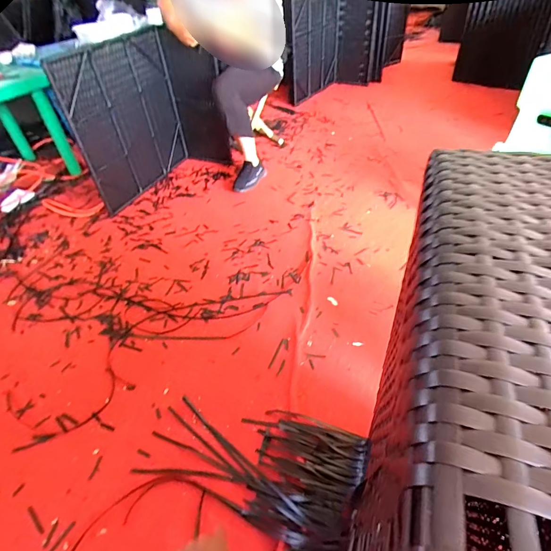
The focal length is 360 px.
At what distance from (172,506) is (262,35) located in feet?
6.01

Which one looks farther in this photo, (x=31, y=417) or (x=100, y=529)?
(x=31, y=417)

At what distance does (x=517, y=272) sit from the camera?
0.709ft

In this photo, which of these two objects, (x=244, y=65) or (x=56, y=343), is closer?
(x=56, y=343)

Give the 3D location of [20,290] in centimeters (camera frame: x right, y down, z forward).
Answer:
(-90.2, 5.4, 127.4)

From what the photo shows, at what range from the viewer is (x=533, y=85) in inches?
46.84

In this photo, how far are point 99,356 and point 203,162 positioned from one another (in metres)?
1.23

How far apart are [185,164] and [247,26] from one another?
2.307ft

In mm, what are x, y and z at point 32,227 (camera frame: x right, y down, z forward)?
(-1106, -218, 1636)

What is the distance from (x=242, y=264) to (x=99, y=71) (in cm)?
91.8

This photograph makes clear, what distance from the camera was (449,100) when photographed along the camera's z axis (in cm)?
229.2

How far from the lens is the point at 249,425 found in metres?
0.85

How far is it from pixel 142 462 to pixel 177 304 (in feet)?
1.54

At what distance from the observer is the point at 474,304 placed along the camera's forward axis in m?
0.20

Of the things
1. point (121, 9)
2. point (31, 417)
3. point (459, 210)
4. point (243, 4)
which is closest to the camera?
point (459, 210)

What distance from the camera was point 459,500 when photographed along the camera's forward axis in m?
0.14

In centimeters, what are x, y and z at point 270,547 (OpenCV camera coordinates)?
(-1.0, 51.7, 68.3)

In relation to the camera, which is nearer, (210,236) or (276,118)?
(210,236)

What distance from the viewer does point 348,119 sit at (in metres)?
2.22

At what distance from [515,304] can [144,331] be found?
1.05m

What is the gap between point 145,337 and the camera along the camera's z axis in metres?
1.08

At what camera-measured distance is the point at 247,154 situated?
1656 millimetres

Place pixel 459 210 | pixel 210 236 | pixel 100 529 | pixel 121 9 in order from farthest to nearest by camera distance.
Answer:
1. pixel 121 9
2. pixel 210 236
3. pixel 100 529
4. pixel 459 210
